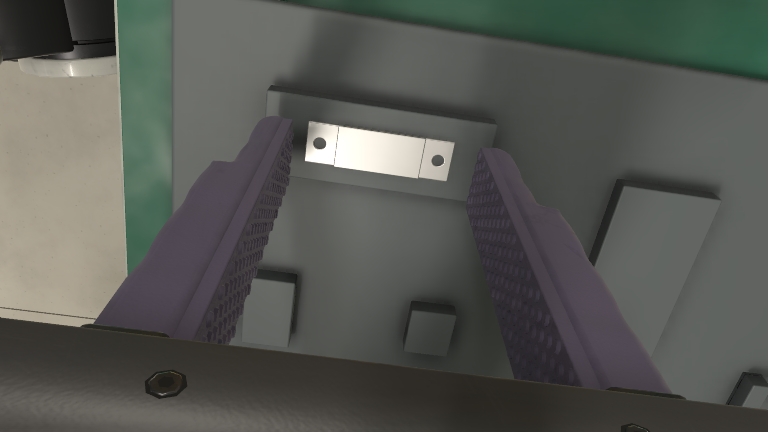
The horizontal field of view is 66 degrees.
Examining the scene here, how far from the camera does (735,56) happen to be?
0.715ft

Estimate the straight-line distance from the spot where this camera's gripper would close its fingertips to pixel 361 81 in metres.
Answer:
0.033

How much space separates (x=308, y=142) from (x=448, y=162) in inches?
2.05

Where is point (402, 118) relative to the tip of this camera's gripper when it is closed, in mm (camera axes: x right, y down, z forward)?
(7, -17, 7)

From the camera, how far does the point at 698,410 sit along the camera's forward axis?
8.1 cm

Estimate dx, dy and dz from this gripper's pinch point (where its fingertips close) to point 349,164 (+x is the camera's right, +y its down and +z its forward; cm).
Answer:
(-1.2, -0.1, 1.2)

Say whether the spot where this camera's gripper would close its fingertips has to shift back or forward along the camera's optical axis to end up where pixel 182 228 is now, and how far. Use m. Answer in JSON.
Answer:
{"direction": "back", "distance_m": 0.084}

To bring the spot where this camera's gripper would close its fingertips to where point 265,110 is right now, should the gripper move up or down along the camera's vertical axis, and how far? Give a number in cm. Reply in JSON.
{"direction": "up", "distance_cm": 2.0}

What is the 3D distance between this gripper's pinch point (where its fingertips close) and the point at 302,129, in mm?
33

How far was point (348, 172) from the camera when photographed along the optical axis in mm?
223

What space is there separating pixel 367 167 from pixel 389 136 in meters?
0.014

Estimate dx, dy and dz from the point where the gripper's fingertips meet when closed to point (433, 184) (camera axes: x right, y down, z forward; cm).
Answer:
(1.9, 0.6, 1.8)

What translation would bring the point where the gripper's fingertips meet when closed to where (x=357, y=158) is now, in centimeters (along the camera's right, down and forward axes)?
(-0.9, -0.3, 1.1)

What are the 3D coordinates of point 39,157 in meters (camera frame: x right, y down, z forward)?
(-0.602, -0.102, 1.039)

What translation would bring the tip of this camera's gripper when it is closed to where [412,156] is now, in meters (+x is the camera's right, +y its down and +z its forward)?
(0.011, -0.004, 0.011)

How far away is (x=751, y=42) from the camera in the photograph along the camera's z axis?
216mm

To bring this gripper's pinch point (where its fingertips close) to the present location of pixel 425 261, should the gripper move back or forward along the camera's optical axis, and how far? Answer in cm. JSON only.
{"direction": "forward", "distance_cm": 4.2}

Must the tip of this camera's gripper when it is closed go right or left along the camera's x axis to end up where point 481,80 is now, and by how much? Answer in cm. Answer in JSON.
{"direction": "right", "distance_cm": 3.6}

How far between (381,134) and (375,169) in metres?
0.014

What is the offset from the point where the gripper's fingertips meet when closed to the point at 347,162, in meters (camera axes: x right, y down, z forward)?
(-0.013, -0.002, 0.012)
